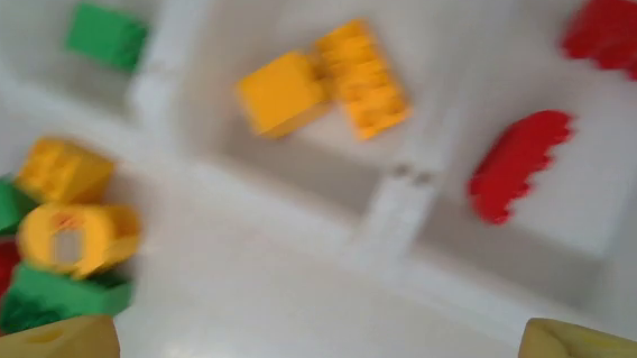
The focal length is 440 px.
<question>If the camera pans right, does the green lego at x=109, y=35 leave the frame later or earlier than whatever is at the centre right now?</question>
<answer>earlier</answer>
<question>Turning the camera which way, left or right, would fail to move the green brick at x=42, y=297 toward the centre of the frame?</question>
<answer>right</answer>
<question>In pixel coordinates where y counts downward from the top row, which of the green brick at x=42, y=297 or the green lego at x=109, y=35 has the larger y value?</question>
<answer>the green brick</answer>
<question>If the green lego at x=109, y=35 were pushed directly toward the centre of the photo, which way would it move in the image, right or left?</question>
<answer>right</answer>
